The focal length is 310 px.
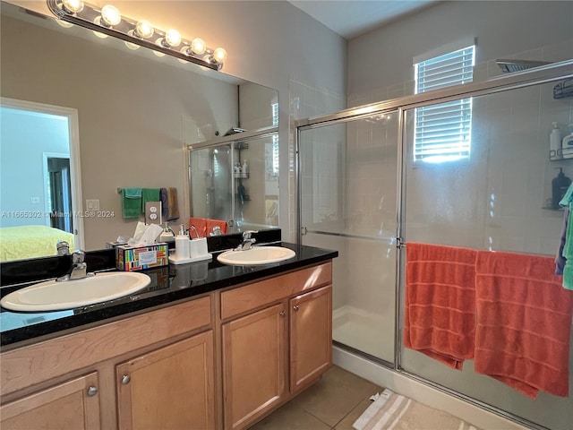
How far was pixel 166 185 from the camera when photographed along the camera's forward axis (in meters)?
1.67

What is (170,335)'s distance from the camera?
117 cm

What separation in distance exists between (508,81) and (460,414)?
177cm

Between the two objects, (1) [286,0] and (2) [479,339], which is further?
(1) [286,0]

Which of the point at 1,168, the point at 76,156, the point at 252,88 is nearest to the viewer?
the point at 1,168

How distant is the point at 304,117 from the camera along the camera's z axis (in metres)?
2.44

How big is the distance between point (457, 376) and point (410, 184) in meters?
1.39

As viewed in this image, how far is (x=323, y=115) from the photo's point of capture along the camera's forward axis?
243 centimetres

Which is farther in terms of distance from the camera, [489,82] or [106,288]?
[489,82]

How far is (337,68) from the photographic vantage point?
2781mm

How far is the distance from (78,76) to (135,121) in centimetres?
29

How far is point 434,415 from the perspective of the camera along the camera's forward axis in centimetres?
172

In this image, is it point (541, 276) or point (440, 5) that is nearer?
point (541, 276)

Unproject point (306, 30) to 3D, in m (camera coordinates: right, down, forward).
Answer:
(0.16, -1.47, 2.44)

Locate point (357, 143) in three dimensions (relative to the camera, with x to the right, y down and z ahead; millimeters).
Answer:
(642, -642, 2762)

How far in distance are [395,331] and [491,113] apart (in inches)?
64.4

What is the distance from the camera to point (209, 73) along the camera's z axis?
1.83 meters

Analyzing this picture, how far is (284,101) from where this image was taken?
2.30 m

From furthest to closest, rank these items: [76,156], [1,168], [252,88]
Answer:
1. [252,88]
2. [76,156]
3. [1,168]

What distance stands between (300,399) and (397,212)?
1.29 metres

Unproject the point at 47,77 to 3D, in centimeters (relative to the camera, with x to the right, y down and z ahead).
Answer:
(-100, -57, 128)

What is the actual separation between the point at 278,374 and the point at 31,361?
1098mm

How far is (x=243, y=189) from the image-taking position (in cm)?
217
